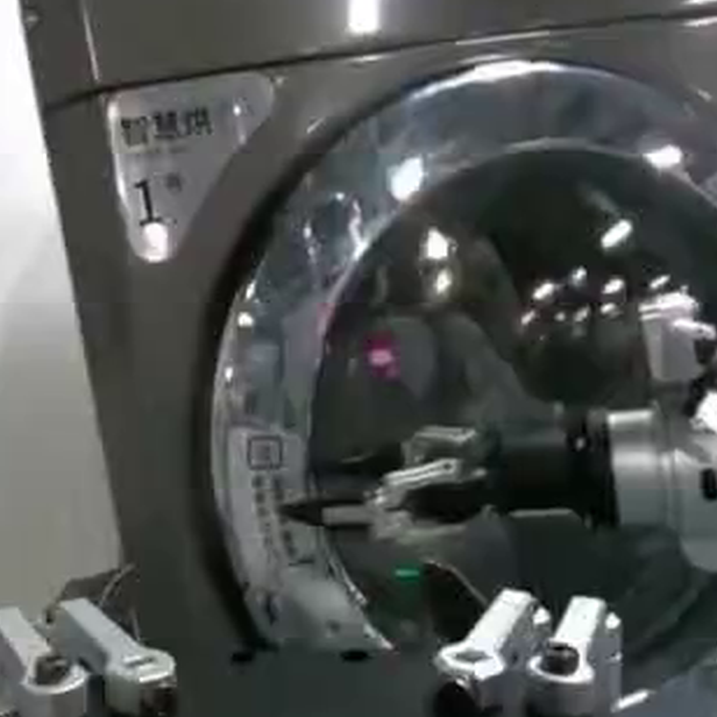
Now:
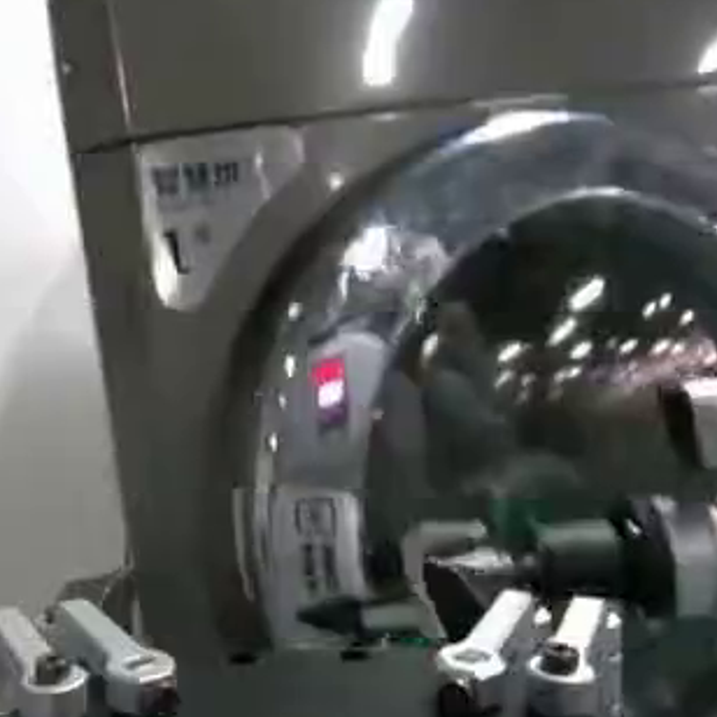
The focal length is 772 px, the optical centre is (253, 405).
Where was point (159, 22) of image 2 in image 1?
out of view
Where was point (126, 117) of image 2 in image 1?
[94, 68]
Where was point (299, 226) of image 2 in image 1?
[272, 173]
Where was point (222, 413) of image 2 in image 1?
[199, 365]
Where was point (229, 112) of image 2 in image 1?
[198, 59]
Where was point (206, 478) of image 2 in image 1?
[185, 430]
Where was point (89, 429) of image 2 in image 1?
[78, 392]
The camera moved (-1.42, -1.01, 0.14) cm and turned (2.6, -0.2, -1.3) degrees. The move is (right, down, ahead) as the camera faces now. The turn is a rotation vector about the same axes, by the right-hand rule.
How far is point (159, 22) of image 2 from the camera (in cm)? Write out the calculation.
Match in image 1: out of view, so can't triangulate
Depth by eye ≈ 56.9 cm
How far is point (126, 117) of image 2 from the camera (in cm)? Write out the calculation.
Match in image 1: (94, 68)
Lens distortion: small
With the camera's turn undone = (94, 68) rotated by (-2.6, 0.2, 1.3) degrees = (107, 106)
Disparity in x = 107 − 126 = -19 px
Pixels from centre = 107 − 253 = -146 px
Depth = (focal length × move right − pixels from centre × move ahead) ÷ disparity = (772 × (-1.42) − (-146) × 0.14) ÷ (-19) = (-1096.24 − (-20.44)) ÷ (-19) = -1075.8 ÷ (-19) = 56.6 cm
